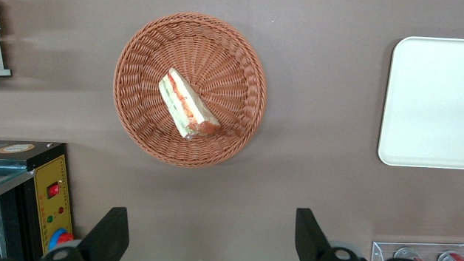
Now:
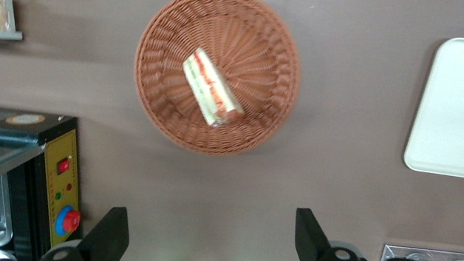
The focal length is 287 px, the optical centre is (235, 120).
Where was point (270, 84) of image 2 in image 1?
[241, 96]
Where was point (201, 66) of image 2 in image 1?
[174, 84]
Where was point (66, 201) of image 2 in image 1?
[58, 224]
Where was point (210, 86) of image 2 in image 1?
[183, 101]
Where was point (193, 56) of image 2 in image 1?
[166, 76]
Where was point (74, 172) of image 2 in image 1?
[66, 196]
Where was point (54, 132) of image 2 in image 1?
[42, 158]
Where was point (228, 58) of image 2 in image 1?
[200, 75]
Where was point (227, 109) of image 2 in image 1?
[198, 121]
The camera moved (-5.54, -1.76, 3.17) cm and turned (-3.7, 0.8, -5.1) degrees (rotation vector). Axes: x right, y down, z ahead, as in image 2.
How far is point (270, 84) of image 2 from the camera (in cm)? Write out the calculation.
Same point in image 1: (241, 96)
Lens distortion: small
With the camera's turn undone = (241, 96) rotated by (3.7, -0.8, 5.1) degrees = (240, 78)
Shift in x = 240 - 270 = -30 px
Pixels from centre = 240 - 235 = 5 px
Depth = (focal length * move right - pixels from centre * move ahead) / shift = (287 * (-5.54) - 5 * 3.17) / (-30) = (-1589.98 - 15.85) / (-30) = -1605.83 / (-30) = 53.5 cm
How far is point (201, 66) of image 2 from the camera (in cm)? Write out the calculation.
Same point in image 1: (174, 84)
Lens distortion: small
With the camera's turn undone = (174, 84) rotated by (3.7, -0.8, 5.1) degrees = (173, 59)
Shift in x = 173 - 201 = -28 px
Pixels from centre = 173 - 235 = -62 px
Depth = (focal length * move right - pixels from centre * move ahead) / shift = (287 * (-5.54) - (-62) * 3.17) / (-28) = (-1589.98 - (-196.54)) / (-28) = -1393.44 / (-28) = 49.8 cm
